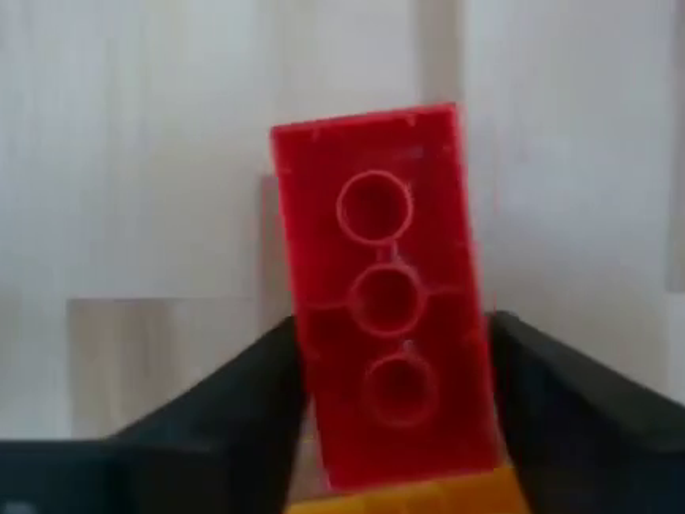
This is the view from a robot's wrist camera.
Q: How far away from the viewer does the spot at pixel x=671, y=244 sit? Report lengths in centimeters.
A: 10.7 cm
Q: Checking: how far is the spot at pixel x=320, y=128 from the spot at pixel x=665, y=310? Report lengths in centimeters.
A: 8.3 cm
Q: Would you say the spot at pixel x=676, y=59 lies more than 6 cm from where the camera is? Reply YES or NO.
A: YES
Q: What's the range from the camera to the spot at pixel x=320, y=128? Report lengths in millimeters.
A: 83 mm
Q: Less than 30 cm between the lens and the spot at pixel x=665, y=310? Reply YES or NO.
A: YES
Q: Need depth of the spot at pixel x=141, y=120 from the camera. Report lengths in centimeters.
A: 11.1 cm
